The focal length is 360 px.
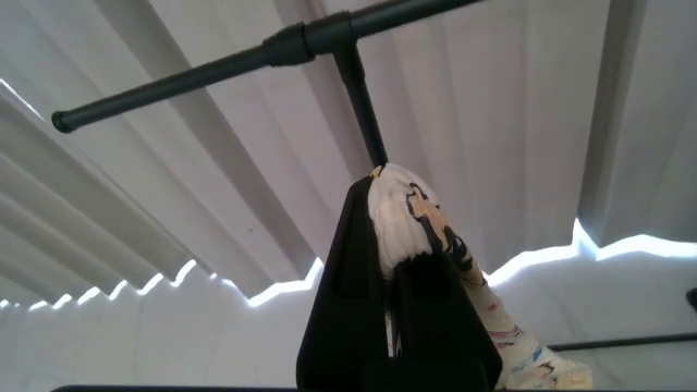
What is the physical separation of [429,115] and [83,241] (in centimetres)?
144.1

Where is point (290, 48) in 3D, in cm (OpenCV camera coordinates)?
(-4.5, -12.1, 28.6)

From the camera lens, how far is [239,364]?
4.349 ft

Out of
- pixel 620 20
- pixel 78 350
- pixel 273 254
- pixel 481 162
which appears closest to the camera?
pixel 620 20

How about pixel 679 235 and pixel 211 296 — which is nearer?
pixel 679 235

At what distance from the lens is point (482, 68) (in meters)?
0.77

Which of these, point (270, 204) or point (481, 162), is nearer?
point (481, 162)

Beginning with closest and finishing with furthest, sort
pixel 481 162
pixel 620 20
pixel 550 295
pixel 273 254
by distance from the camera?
pixel 620 20 < pixel 481 162 < pixel 550 295 < pixel 273 254

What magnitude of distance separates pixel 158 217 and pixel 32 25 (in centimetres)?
63.8

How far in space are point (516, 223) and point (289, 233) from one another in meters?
0.77

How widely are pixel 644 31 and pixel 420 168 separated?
546 millimetres

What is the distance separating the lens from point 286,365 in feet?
4.15

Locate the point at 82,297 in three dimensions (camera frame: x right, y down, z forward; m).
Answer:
(-1.325, 0.505, 1.771)

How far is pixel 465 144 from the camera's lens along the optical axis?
3.024 feet

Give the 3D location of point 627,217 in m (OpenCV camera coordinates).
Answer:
(0.868, 0.060, 1.078)

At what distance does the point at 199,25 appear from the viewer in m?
0.72

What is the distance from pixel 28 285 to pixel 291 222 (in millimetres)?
1434

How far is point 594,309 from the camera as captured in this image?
1078 mm

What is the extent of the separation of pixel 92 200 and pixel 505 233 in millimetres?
1453

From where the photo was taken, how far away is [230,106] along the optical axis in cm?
88.1

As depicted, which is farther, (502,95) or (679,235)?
(679,235)

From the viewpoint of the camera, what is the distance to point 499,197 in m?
1.05

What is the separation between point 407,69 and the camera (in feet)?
2.57
